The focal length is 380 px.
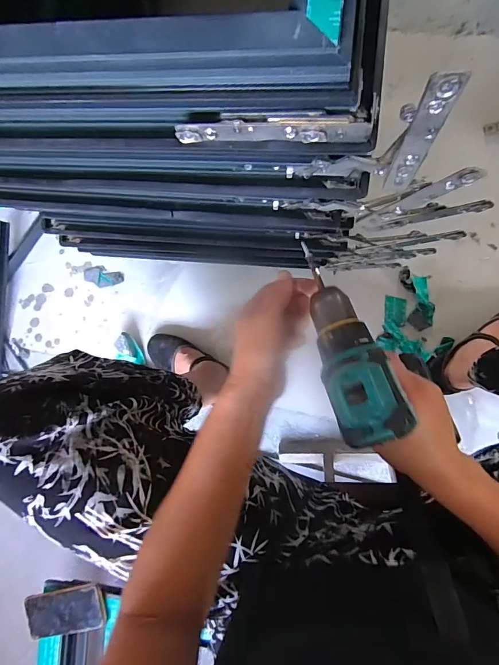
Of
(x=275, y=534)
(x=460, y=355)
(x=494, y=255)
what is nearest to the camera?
(x=275, y=534)

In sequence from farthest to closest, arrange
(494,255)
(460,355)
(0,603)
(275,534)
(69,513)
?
(0,603), (494,255), (460,355), (275,534), (69,513)

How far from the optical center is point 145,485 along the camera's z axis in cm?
38.2

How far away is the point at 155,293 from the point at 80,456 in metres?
0.528

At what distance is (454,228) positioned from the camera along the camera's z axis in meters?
0.778

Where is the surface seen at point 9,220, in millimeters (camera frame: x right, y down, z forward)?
(-570, -266, 906)

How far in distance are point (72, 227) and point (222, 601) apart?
1.888 feet

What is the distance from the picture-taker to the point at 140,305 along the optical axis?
2.821 ft

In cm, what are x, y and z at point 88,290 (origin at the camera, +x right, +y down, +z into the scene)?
(-37.8, -9.7, 89.5)

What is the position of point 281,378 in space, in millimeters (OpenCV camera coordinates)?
(32, 44, 371)

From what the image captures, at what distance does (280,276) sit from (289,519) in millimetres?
268

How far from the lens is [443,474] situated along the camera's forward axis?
1.088ft

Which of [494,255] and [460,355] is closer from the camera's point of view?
[460,355]

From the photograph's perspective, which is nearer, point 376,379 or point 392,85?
point 376,379

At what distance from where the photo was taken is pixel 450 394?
653 millimetres

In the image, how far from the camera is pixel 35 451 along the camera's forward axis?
1.152 feet

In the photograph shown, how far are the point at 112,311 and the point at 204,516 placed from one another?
2.129ft

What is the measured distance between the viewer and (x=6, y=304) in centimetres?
90.9

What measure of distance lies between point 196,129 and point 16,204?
327 millimetres

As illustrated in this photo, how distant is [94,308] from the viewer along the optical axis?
0.887 m

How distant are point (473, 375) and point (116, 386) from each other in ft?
1.806

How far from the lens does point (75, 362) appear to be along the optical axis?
0.539 metres

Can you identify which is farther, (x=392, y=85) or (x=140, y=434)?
(x=392, y=85)
